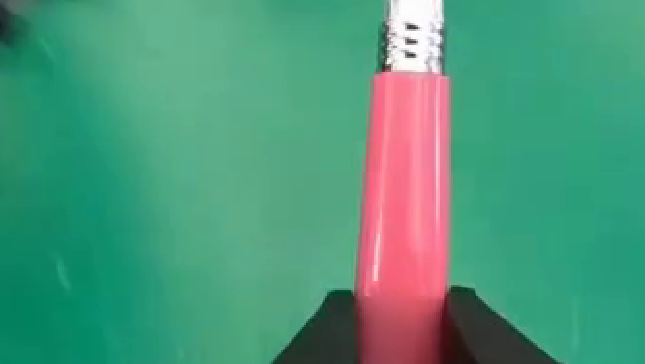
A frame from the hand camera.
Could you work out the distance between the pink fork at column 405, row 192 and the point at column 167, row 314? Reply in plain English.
Close to 5.3in.
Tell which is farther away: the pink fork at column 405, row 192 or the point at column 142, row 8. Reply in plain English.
The point at column 142, row 8 is more distant.
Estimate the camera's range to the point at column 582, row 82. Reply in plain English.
10.3in, roughly.
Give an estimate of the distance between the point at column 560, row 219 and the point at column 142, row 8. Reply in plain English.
Looks like 7.6in.
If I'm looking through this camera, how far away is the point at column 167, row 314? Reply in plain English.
8.3in, roughly.
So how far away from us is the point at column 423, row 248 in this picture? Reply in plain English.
4.0in.
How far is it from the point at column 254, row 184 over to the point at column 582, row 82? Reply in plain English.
Around 5.6in, point to point.
